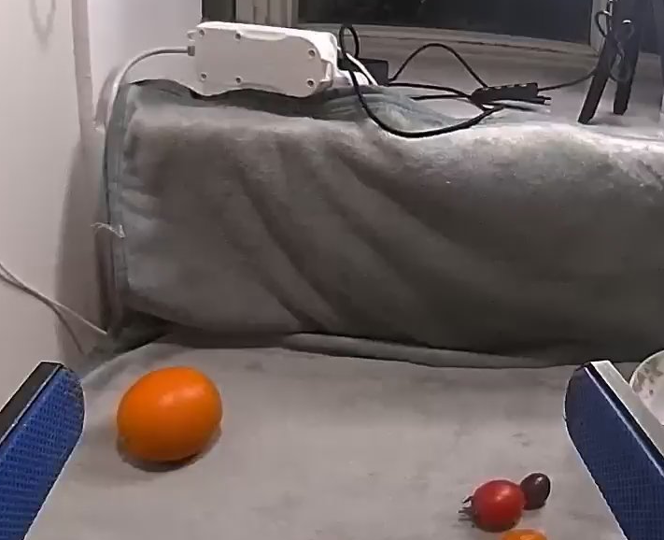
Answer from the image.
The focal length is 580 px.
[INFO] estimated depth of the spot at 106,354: 18 in.
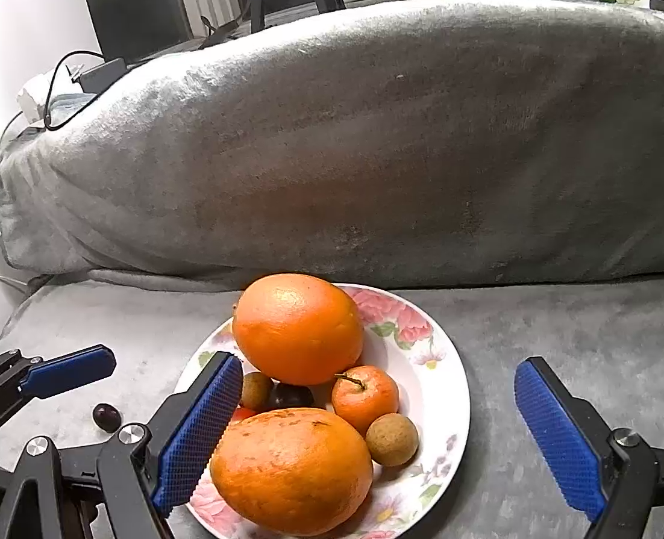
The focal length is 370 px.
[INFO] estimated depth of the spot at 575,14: 5 in.
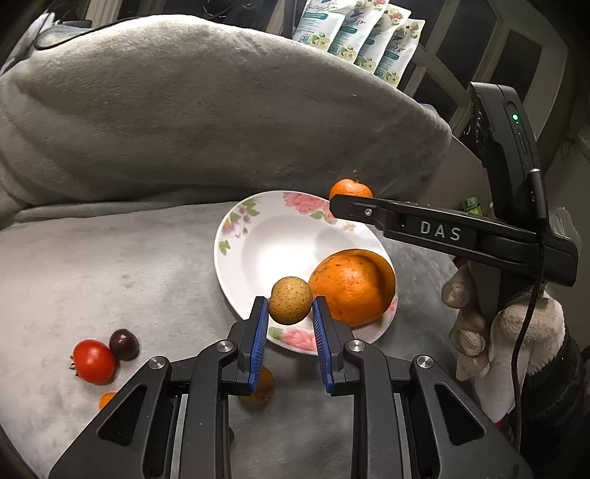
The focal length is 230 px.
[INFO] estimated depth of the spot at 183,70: 5 in.
